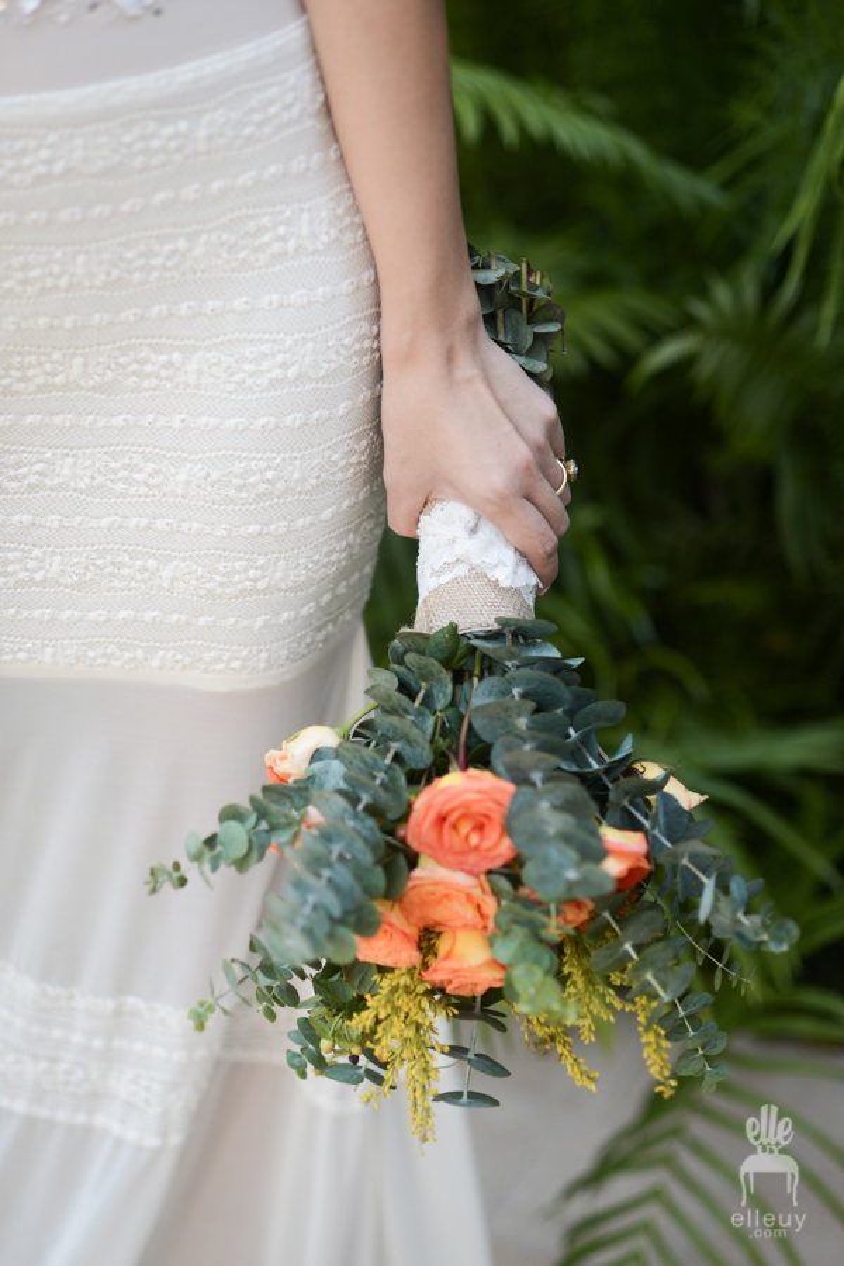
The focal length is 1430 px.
> Work out how far the bridal bouquet at (480, 844) is from the camera's viewpoint. Roughly is fine. Tell me briefly.
62 cm, roughly.
> From the camera's point of view, is the burlap wrap on stem at (474, 580) more than 50 cm away? Answer yes or no.
yes
> Can you tell how far the eucalyptus stem at (659, 989) is from the camera? Roughly is fine. Tell me briefly.
64 cm or so.
> How far would I have to move to get from the burlap wrap on stem at (474, 580) to the bridal bouquet at (480, 844) in a straight line? Roughly is fine. Tell me briefly.
18 cm or so.
